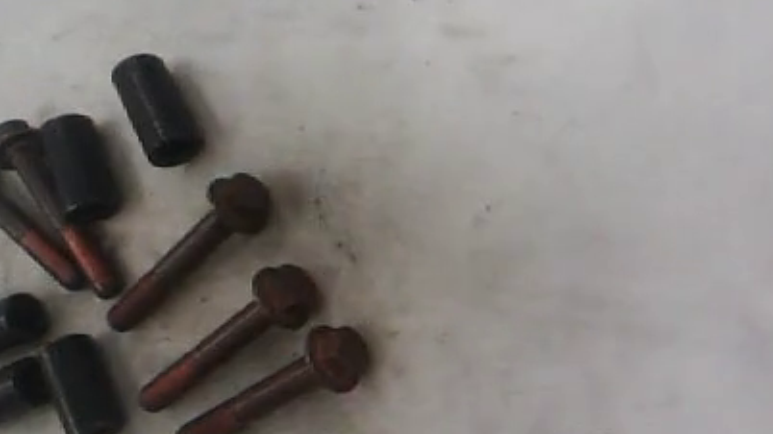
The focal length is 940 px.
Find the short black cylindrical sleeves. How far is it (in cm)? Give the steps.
Position in the image: (158, 108)
Opposite edges: (133, 57), (184, 164)
Size in the image = √((184 - 133)² + (164 - 57)²) = 119 px
Physical size ≈ 3.8 cm
Distance = focal length · physical size / size in the image = 940 · 3.8 / 119 = 30.0 cm
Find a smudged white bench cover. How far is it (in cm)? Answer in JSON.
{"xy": [768, 118], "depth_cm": 22.5}
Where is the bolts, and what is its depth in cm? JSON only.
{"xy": [222, 342], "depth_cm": 28.9}
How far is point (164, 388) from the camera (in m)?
0.303
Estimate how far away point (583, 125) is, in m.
0.247
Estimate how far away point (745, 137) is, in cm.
22.7
